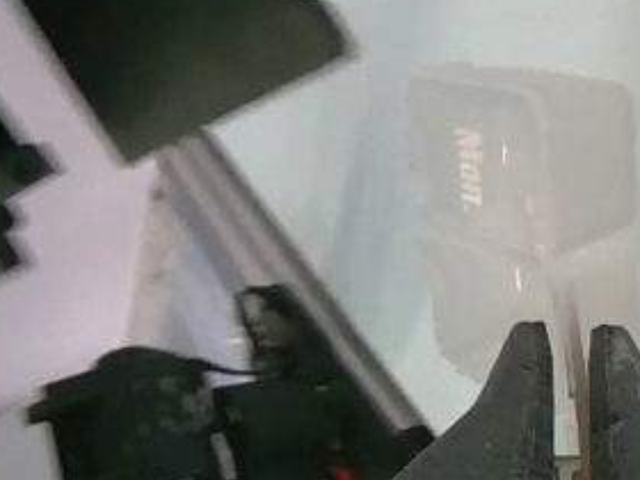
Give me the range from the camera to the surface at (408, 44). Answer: about 50.8 centimeters
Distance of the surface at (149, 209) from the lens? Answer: about 84.0 centimeters
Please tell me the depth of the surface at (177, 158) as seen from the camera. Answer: about 78.2 centimeters
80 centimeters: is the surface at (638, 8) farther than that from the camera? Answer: no
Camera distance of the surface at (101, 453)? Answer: about 49.7 centimeters
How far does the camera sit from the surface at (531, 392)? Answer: about 10.9 centimeters
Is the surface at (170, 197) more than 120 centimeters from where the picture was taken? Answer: no
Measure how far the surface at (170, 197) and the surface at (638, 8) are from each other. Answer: about 50.0 centimeters
